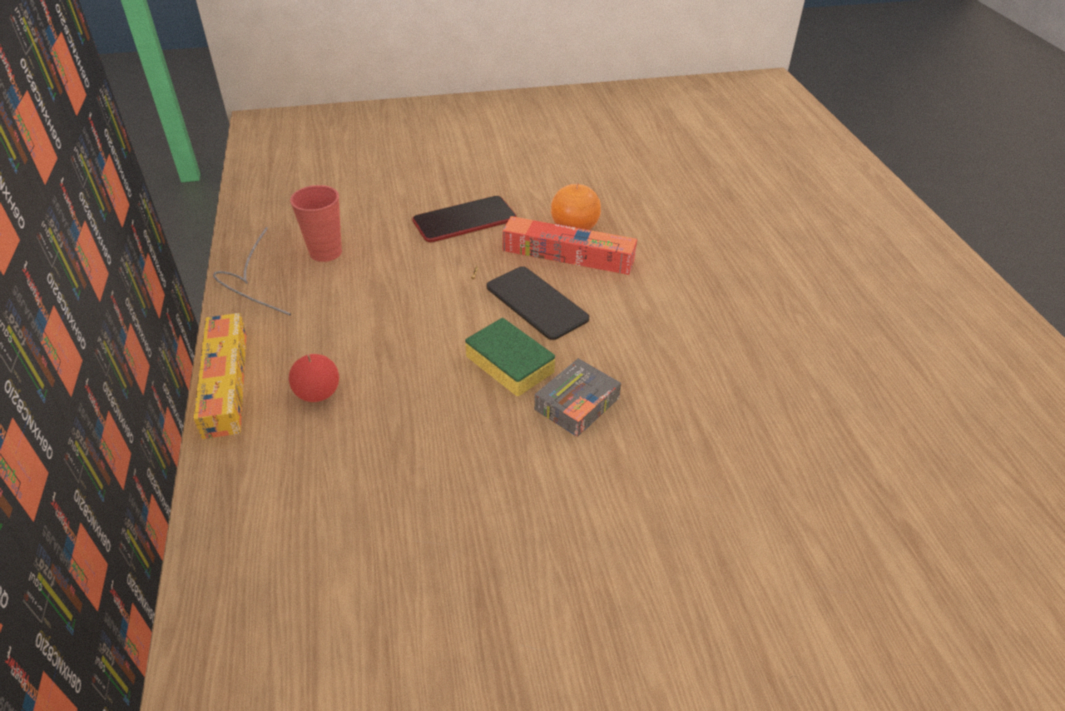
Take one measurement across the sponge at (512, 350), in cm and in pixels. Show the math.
Physical span ~ 7.4 cm
Edge pixels: (492, 377), (526, 334)
Span in pixels = sqrt((526 - 492)**2 + (377 - 334)**2) = 55 px
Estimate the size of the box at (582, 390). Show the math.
Physical span ~ 9.0 cm
Edge pixels: (551, 420), (602, 372)
Span in pixels = sqrt((602 - 551)**2 + (420 - 372)**2) = 70 px
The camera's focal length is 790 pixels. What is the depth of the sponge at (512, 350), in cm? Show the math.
Distance from the camera = focal length * physical span / span in pixels = 790 * 7.4 / 55 = 106.3 cm
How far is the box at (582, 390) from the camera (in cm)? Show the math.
Distance from the camera = focal length * physical span / span in pixels = 790 * 9.0 / 70 = 101.6 cm
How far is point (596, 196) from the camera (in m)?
1.224
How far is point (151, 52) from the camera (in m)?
2.594
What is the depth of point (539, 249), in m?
1.195
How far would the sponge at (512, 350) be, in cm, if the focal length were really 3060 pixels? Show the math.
Distance from the camera = focal length * physical span / span in pixels = 3060 * 7.4 / 55 = 411.7 cm
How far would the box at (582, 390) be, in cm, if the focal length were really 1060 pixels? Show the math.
Distance from the camera = focal length * physical span / span in pixels = 1060 * 9.0 / 70 = 136.3 cm
